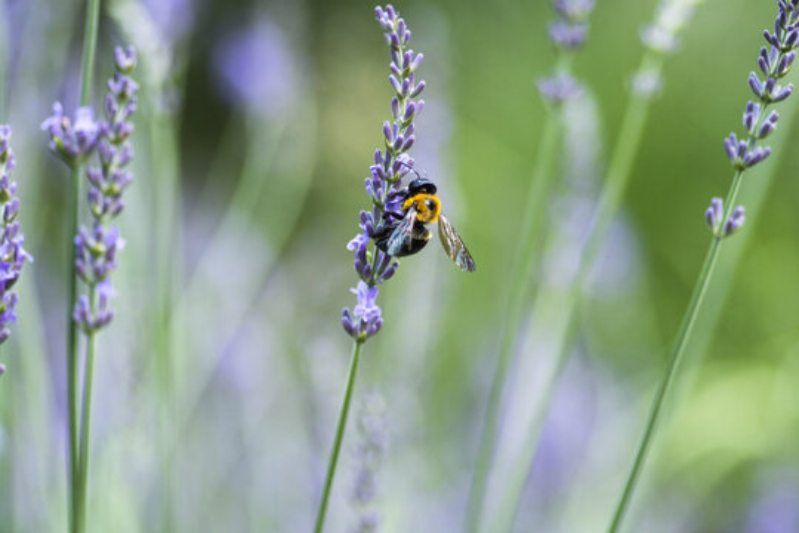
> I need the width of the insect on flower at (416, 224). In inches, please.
0.7
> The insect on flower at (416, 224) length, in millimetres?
27
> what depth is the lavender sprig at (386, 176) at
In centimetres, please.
27.3
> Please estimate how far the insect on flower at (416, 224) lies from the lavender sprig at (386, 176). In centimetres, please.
5.1
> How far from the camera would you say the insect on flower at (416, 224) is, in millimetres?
323
